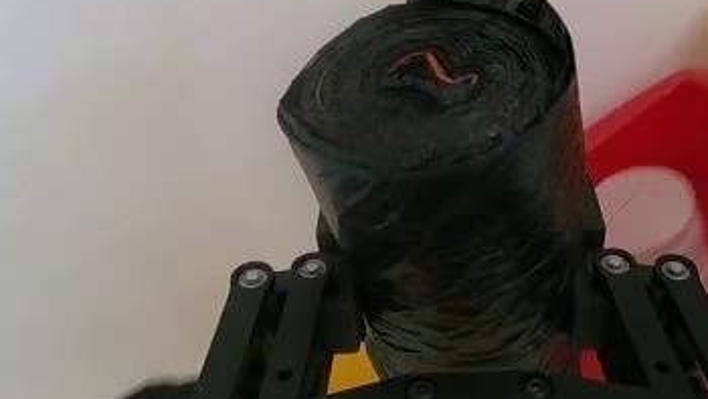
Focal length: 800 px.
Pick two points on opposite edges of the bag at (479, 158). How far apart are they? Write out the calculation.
True size: about 5.1 cm
Edge pixels: (313, 186), (582, 142)
Size in the image = sqrt((582 - 313)^2 + (186 - 142)^2) = 273 px
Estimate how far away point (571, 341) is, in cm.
16.6
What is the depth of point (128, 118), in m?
0.308
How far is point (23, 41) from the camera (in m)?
0.281
